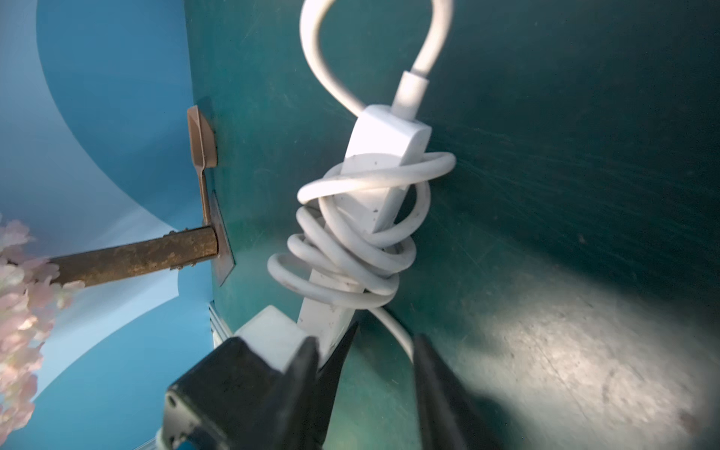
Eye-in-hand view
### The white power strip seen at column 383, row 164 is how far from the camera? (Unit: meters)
About 0.105 m

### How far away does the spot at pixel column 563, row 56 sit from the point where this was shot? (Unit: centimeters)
About 10.0 cm

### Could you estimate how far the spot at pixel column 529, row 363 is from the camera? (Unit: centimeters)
About 12.3 cm

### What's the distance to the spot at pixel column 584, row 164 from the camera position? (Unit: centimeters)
About 10.0 cm

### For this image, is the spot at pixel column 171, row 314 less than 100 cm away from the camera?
Yes

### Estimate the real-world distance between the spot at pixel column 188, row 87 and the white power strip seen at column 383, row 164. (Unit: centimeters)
About 61.5 cm

